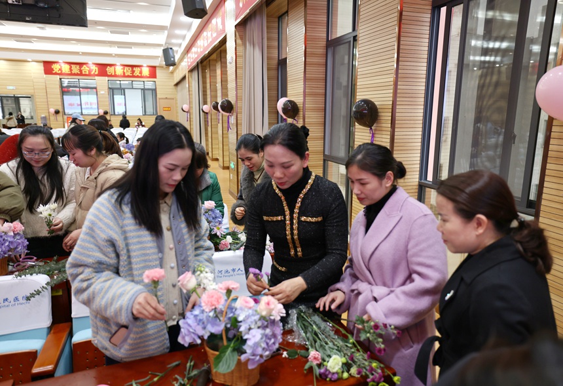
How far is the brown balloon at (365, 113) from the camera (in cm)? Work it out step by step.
Opposite edges: (366, 98), (366, 127)
Real size ≈ 26.9 cm
Size in the image = 127 − 98 = 29 px
Focal length ≈ 360 px
Distance = focal length × real size / size in the image = 360 × 26.9 / 29 = 333.9 cm
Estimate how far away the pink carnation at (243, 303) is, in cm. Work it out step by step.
Opposite edges: (236, 301), (255, 303)
Real size ≈ 5.4 cm
Size in the image = √((255 − 236)² + (303 − 301)²) = 19 px
Distance = focal length × real size / size in the image = 360 × 5.4 / 19 = 102.3 cm
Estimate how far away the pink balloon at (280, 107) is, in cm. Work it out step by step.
Opposite edges: (285, 97), (284, 118)
Real size ≈ 30.2 cm
Size in the image = √((285 − 284)² + (118 − 97)²) = 21 px
Distance = focal length × real size / size in the image = 360 × 30.2 / 21 = 517.7 cm
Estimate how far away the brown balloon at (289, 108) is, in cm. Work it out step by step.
Opposite edges: (290, 99), (290, 119)
Real size ≈ 27.0 cm
Size in the image = 119 − 99 = 20 px
Distance = focal length × real size / size in the image = 360 × 27.0 / 20 = 486.0 cm
